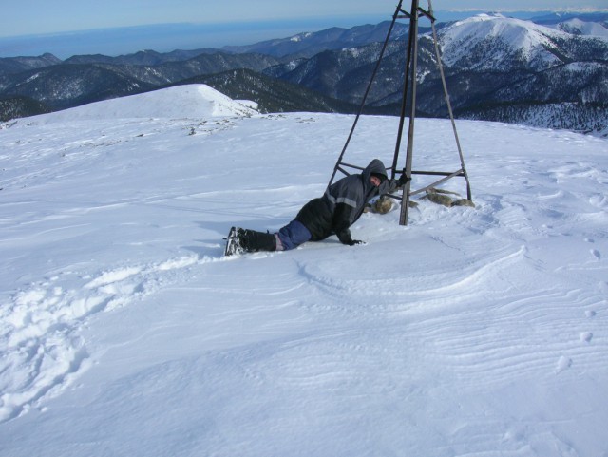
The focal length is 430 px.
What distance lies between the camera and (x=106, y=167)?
1427 cm

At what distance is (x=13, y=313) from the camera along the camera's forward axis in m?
3.91

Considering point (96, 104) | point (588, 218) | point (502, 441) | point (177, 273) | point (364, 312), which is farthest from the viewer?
point (96, 104)

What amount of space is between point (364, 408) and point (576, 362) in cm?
171

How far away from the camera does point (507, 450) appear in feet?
8.04

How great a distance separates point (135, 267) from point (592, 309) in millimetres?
4733

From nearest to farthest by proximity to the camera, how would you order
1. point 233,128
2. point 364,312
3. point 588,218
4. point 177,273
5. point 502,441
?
1. point 502,441
2. point 364,312
3. point 177,273
4. point 588,218
5. point 233,128

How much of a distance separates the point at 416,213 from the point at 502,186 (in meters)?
2.63

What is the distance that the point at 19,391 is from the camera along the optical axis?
2988 mm

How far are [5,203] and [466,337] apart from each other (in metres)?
10.6

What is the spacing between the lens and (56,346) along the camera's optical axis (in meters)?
3.47

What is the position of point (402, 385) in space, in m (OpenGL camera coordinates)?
(0.68, -1.09, -2.97)

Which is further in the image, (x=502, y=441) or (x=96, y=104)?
(x=96, y=104)

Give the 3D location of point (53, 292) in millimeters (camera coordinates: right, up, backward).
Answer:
(-2540, -646, -4340)

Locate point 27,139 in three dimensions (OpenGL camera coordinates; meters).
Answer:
(-14.50, 4.67, -22.39)

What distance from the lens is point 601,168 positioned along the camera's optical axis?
9883mm

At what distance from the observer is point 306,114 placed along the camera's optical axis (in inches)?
960

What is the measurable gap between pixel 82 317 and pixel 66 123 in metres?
28.2

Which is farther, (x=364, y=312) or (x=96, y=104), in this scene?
(x=96, y=104)

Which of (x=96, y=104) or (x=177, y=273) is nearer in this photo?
(x=177, y=273)

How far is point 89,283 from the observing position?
454cm

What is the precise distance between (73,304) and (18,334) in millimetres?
554

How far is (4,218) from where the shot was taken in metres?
8.08
